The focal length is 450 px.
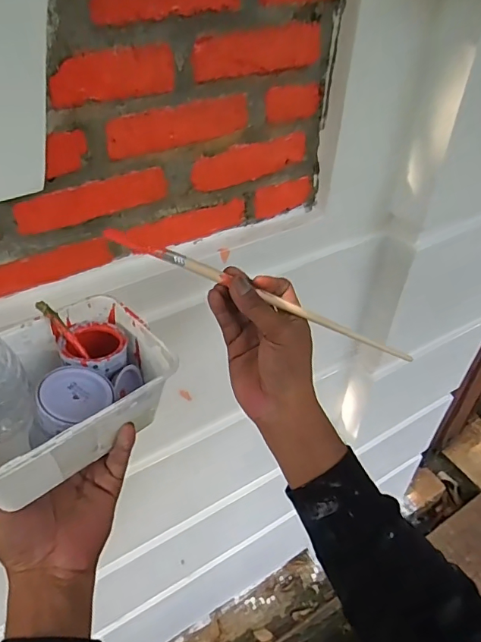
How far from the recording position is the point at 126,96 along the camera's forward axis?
0.414 meters

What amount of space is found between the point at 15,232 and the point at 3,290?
6.4cm

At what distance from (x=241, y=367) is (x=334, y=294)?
1.347ft

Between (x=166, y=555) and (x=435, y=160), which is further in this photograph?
(x=166, y=555)

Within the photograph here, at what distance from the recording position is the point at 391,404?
1314mm

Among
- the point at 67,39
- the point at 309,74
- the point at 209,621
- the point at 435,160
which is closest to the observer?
the point at 67,39

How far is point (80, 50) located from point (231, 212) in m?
0.244

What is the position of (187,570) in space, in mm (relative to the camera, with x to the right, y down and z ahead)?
(-122, 570, 1037)

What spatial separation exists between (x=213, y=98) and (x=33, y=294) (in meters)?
0.278

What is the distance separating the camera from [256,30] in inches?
17.31

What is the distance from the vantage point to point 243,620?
1.349 metres

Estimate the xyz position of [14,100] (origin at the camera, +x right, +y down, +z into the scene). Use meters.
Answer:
(-0.177, -0.173, 0.357)

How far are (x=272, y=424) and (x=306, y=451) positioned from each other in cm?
3.6

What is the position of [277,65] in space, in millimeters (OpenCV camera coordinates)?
(39, -267, 475)

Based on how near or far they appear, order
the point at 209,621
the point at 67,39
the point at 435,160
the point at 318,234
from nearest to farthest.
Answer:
1. the point at 67,39
2. the point at 435,160
3. the point at 318,234
4. the point at 209,621

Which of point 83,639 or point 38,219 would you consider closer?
point 83,639

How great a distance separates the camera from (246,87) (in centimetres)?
47.3

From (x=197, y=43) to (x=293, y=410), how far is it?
34.5 cm

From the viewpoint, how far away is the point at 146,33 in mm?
392

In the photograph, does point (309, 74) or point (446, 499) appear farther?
point (446, 499)

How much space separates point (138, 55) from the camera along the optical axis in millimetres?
398

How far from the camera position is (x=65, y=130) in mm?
410

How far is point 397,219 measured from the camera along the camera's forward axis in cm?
66.7
